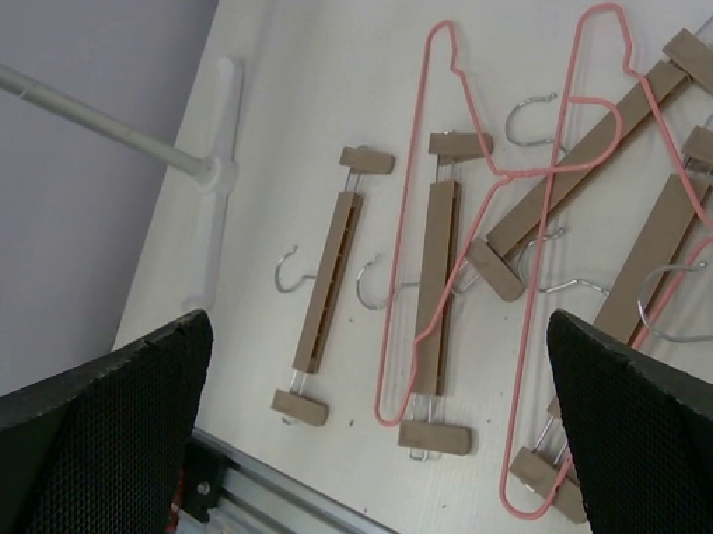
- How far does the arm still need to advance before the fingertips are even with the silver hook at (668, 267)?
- approx. 5.3 inches
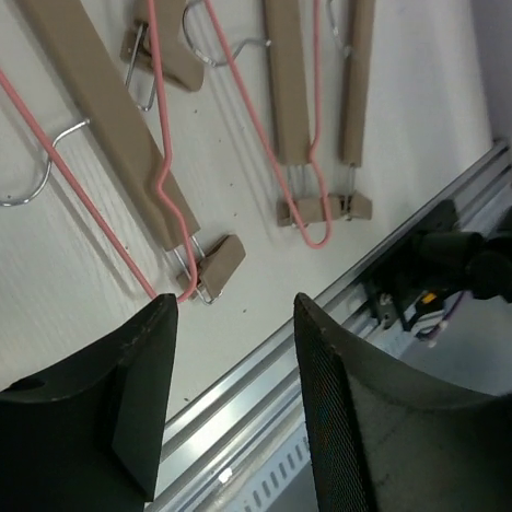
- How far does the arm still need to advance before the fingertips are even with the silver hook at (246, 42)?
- approx. 9.6 inches
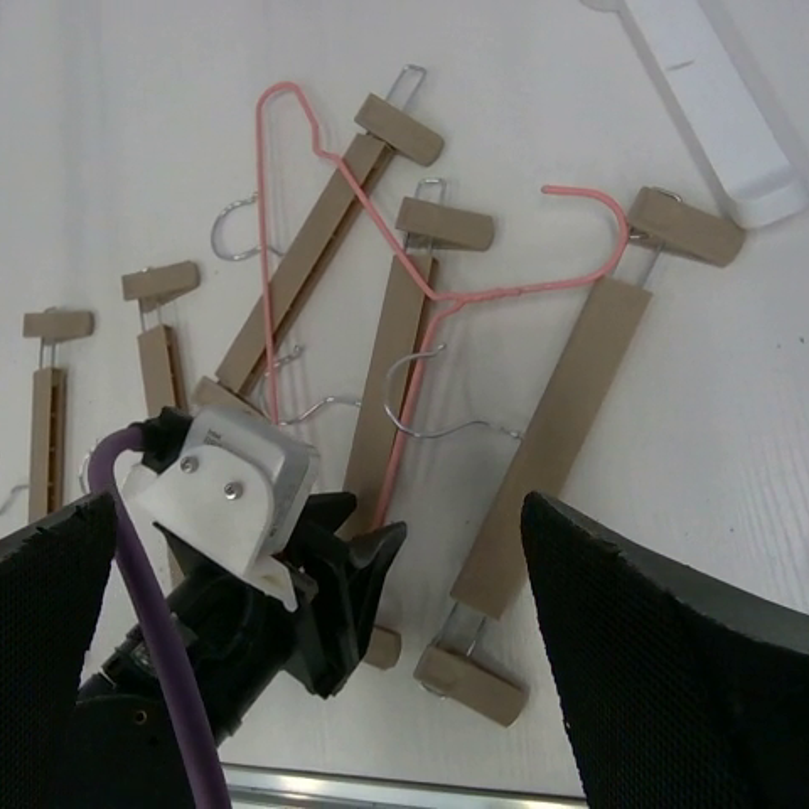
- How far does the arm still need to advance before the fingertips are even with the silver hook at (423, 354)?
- approx. 7.0 inches
